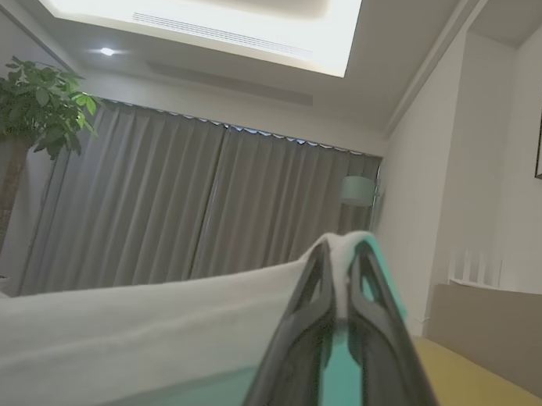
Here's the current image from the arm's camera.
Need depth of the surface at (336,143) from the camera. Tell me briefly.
The camera is 370 cm from the surface at (336,143).

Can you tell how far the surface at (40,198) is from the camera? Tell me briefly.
Looks like 380 cm.

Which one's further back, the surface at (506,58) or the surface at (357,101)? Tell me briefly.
The surface at (357,101) sits farther back.

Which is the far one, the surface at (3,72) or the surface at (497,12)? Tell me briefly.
Farther: the surface at (3,72)

